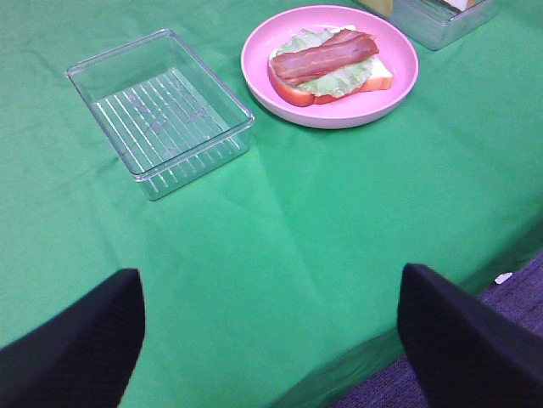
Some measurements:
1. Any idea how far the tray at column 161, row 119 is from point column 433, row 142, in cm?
approx 31.1 cm
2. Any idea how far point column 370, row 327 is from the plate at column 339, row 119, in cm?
approx 21.5 cm
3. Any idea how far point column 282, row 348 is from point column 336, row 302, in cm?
approx 6.0 cm
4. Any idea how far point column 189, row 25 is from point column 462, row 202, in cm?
approx 43.3 cm
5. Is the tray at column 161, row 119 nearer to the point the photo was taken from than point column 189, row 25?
Yep
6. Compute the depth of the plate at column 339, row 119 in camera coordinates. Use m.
That's 0.452 m.
